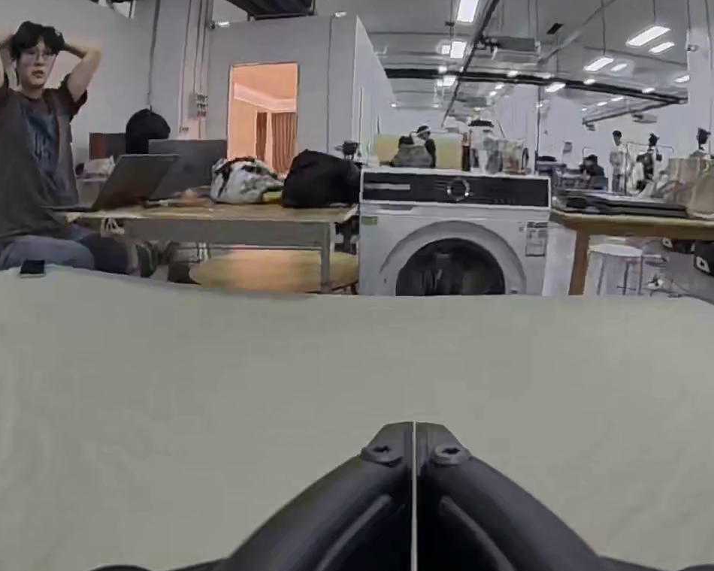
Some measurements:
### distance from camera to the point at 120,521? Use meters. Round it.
0.31 meters

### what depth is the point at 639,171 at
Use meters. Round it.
5.31 meters

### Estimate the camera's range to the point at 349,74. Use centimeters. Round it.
574 centimeters

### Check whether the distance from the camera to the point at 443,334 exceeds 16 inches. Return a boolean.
true

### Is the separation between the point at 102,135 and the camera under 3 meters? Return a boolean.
false

